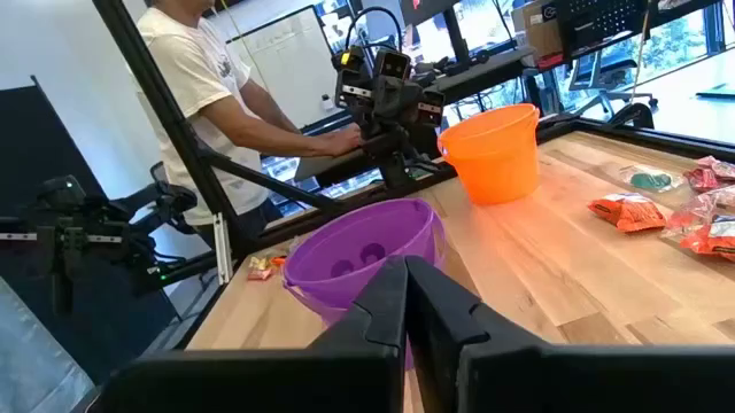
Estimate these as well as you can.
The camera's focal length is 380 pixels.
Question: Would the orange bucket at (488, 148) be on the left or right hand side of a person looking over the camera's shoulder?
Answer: right

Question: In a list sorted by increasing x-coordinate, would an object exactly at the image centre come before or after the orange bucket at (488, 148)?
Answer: before

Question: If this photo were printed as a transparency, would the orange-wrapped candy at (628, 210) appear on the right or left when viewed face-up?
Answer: right

